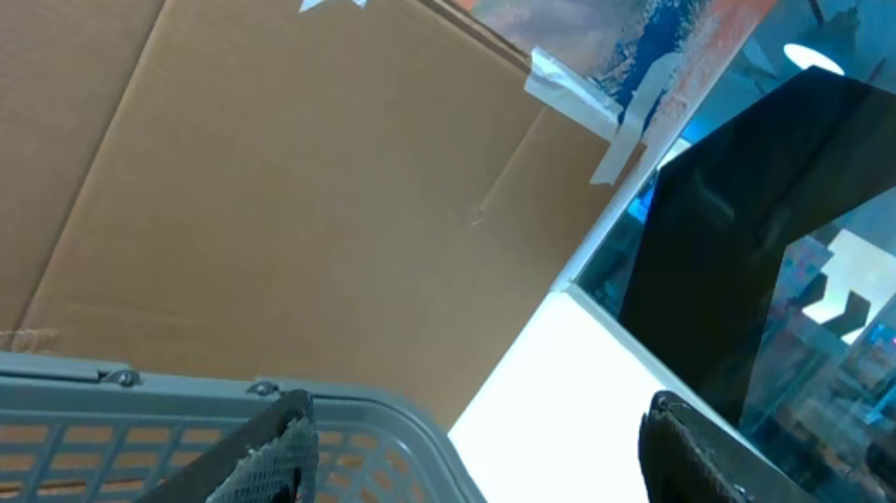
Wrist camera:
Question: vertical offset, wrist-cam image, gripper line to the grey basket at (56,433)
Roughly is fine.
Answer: Down: 19 cm.

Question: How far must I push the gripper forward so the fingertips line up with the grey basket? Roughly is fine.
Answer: 18 cm.

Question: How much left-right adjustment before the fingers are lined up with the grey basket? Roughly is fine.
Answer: Left: 26 cm.

